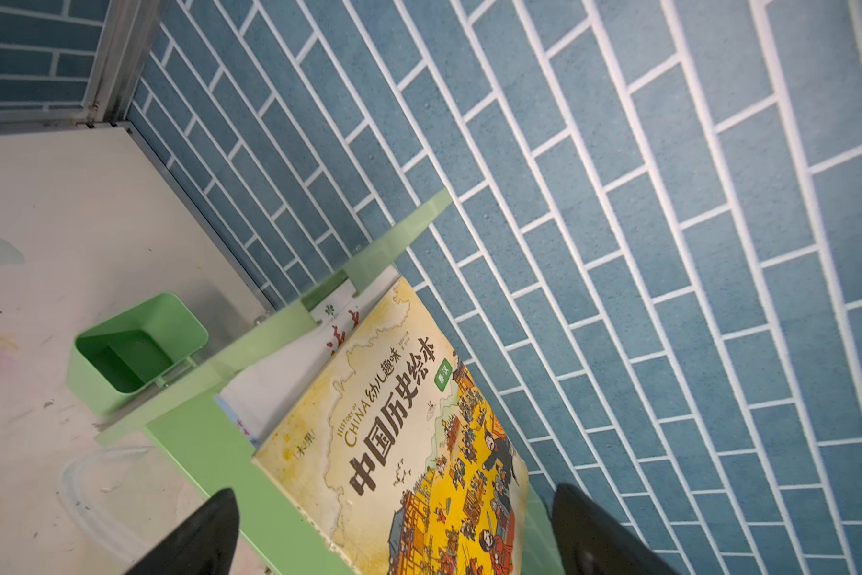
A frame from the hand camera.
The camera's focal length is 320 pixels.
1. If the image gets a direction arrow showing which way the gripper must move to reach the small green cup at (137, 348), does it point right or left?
Left.
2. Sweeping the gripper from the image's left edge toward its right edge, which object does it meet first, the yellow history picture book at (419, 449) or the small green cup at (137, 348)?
The small green cup.
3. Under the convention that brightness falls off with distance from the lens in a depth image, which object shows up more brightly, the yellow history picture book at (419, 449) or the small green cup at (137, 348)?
The yellow history picture book.
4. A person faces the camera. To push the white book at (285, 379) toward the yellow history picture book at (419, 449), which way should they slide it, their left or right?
Left.
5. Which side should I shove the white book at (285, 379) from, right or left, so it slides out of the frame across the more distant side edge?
Left.
